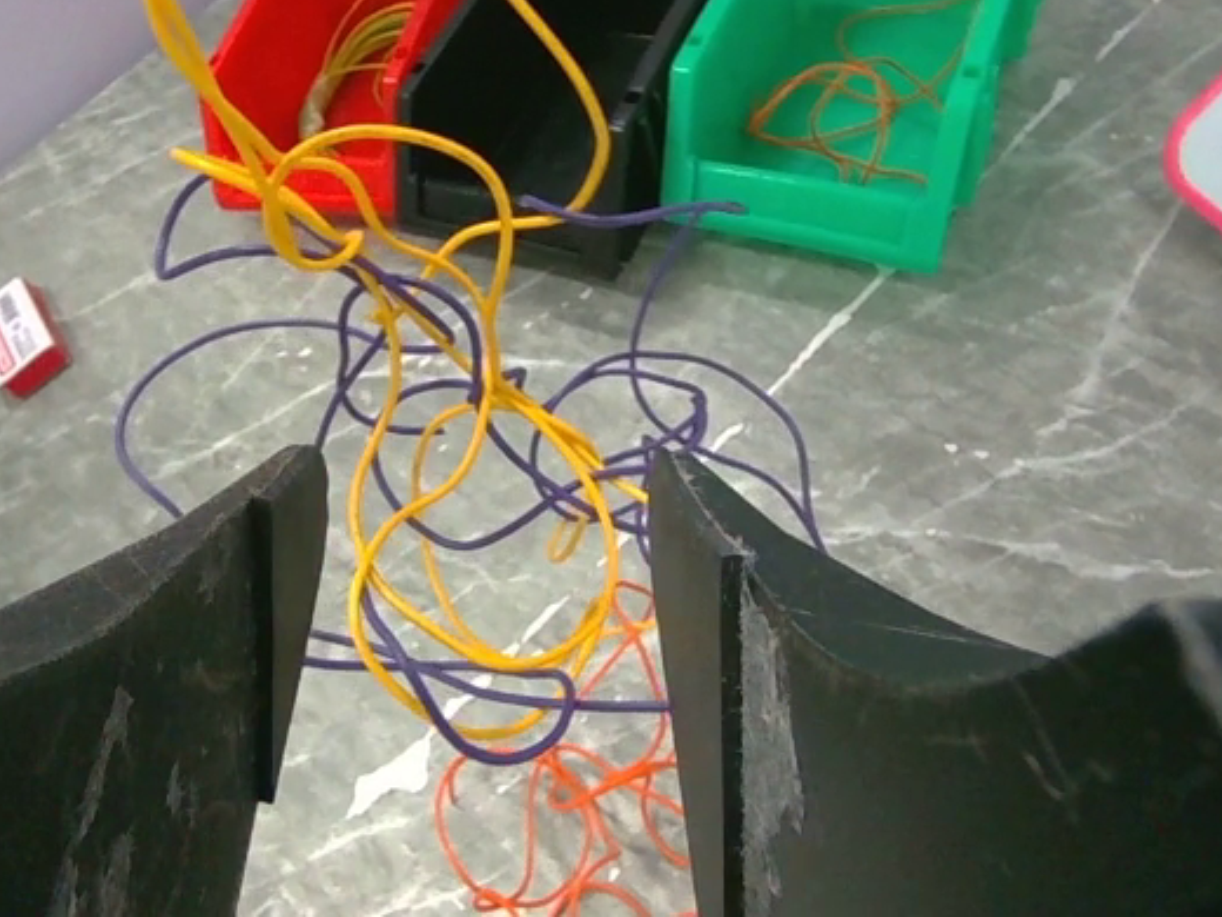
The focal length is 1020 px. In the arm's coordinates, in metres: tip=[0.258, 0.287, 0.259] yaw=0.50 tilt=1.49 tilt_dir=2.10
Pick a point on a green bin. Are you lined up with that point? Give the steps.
Green bin: at (873, 48)
Spot straight below the gripper: (714, 811)
Gap right in the image ≈ 0.116 m
Gap up in the image ≈ 0.341 m
Image right, in the arm's axes = (cos(yaw), sin(yaw)) = (cos(0.50), sin(0.50)) = (0.878, 0.479)
Image up, in the arm's axes = (-sin(yaw), cos(yaw)) = (-0.479, 0.878)
Move = gap right × image right + gap up × image up = 0.116 × (0.878, 0.479) + 0.341 × (-0.479, 0.878) = (-0.061, 0.355) m
Target = tip + move = (0.258, 0.287) + (-0.061, 0.355) = (0.197, 0.642) m
Length of the move = √((-0.061)² + 0.355²) = 0.360 m
Lined up (within 0.02 m)? 0.360 ≥ 0.02, so no
